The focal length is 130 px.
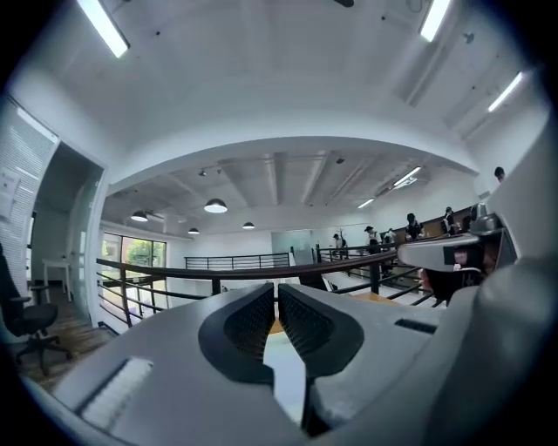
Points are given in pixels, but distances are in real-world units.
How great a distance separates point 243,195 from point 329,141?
4.883m

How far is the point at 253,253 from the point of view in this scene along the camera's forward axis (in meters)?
7.152

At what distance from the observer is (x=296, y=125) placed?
1171 mm

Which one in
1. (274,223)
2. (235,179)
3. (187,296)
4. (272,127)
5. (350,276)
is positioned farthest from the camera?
(274,223)

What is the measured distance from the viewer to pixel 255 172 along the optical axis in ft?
13.971

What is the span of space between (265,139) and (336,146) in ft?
2.548

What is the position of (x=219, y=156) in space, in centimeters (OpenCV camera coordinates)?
(-62.3, -69.4, 128.4)

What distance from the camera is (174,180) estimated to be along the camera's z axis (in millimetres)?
3538

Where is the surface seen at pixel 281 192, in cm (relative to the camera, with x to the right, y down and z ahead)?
(21.4, -124.5, 579.9)

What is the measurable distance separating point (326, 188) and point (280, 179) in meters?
2.182

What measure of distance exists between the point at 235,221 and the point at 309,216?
421.8 cm

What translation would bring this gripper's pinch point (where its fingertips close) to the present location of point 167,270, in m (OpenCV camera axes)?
(-1.011, 0.418, 0.851)

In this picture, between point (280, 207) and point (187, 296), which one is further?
point (280, 207)

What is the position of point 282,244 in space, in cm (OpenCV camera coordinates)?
(33.4, 147.1, 767.4)

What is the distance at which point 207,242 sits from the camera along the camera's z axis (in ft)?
23.334

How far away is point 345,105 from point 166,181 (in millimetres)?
5090

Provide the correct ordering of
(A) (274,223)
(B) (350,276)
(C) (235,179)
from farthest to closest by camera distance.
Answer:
(A) (274,223)
(C) (235,179)
(B) (350,276)

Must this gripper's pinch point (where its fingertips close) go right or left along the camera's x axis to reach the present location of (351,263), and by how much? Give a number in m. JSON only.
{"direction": "right", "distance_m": 0.582}

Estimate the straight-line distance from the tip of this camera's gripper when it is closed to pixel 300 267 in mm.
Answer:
911

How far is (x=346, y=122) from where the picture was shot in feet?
3.869

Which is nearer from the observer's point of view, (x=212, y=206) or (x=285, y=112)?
(x=285, y=112)

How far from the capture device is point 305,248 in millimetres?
7637

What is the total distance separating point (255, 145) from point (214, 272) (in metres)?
1.230

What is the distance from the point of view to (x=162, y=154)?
1.197 metres

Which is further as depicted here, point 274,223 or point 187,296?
point 274,223

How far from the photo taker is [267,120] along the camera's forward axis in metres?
1.212

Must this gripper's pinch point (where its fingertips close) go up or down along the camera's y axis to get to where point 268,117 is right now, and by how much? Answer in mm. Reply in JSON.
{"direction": "up", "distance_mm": 1190}
